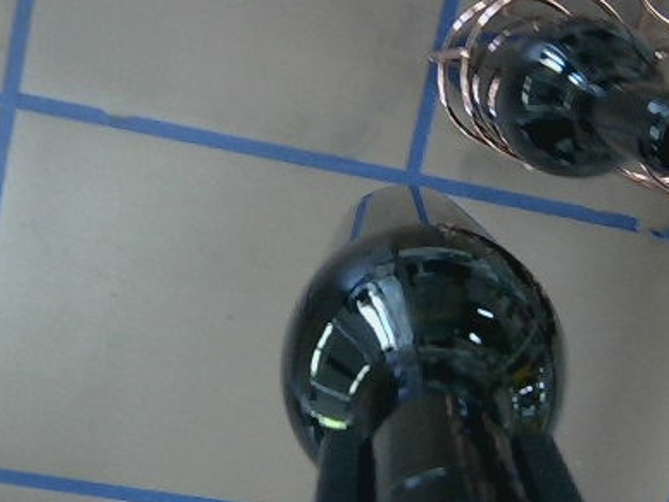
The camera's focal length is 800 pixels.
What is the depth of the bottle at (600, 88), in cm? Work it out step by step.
Actual size: about 6.5 cm
Endpoints: (600, 19), (600, 173)
Size in the image = 173 - 19 = 154 px
Depth = focal length * actual size / size in the image = 800 * 6.5 / 154 = 33.8 cm
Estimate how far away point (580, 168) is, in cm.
34.3
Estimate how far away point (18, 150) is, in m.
0.474
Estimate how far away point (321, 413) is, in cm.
18.4
